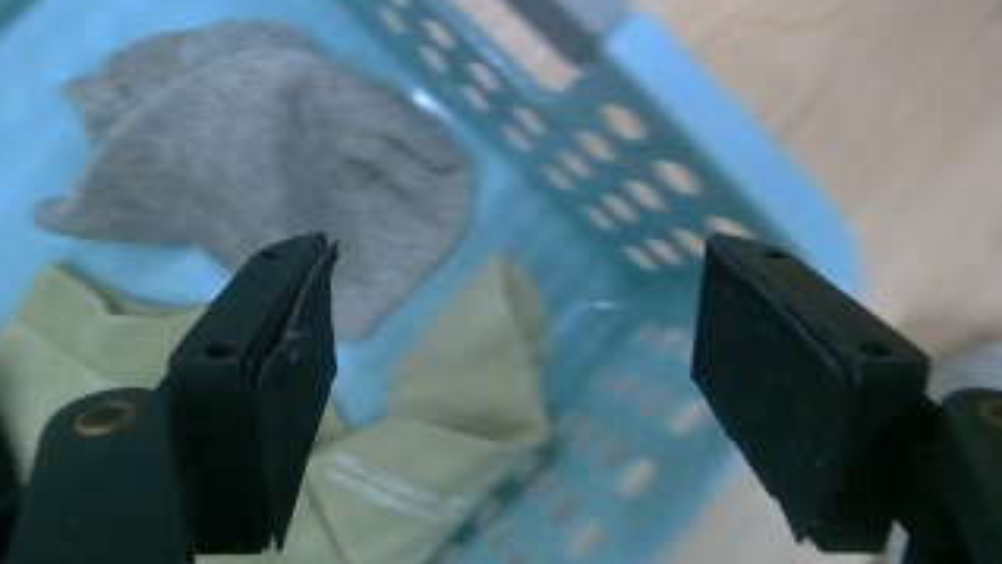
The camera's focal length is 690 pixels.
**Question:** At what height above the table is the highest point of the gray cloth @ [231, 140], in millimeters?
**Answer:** 36 mm

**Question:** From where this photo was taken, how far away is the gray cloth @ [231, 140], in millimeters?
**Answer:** 162 mm

